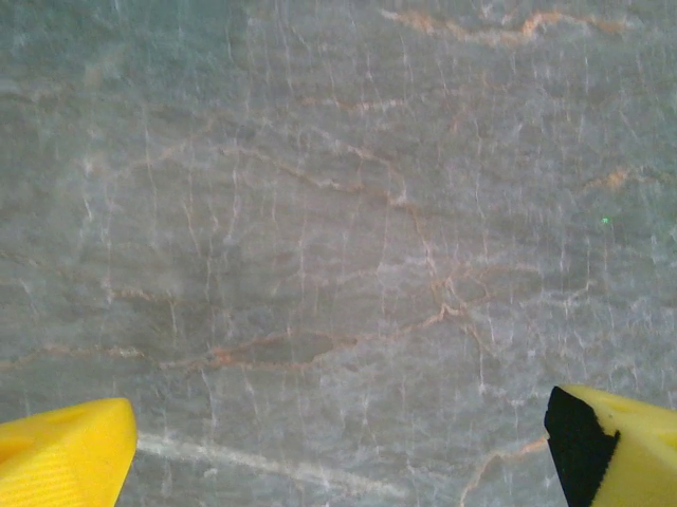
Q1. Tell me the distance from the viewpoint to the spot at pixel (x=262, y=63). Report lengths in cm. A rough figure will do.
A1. 21

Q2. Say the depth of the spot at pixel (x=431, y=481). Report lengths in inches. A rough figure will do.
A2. 9

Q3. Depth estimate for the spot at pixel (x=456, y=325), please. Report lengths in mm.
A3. 237

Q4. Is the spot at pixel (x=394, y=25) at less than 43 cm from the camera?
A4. yes

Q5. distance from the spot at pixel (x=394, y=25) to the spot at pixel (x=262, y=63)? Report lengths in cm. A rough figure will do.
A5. 8

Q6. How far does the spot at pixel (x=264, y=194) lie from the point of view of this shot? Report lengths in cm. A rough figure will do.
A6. 21

